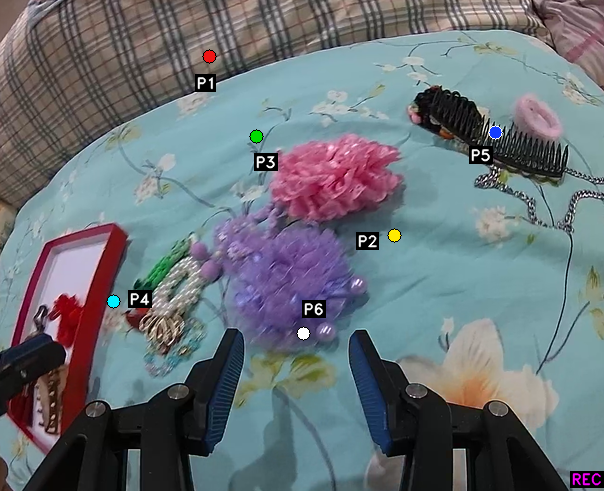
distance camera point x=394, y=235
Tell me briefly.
Seen from the camera, point x=394, y=235 lies at a depth of 18.2 cm.

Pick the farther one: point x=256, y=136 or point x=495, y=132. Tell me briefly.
Measured from the camera, the farther of point x=256, y=136 and point x=495, y=132 is point x=256, y=136.

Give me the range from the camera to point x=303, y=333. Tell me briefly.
In this image, the depth of point x=303, y=333 is roughly 15.6 cm.

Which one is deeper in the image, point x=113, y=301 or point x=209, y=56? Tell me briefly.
Comparing point x=113, y=301 and point x=209, y=56, the more distant object is point x=209, y=56.

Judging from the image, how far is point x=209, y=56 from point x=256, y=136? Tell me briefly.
The vector from point x=209, y=56 to point x=256, y=136 has a length of 20.3 cm.

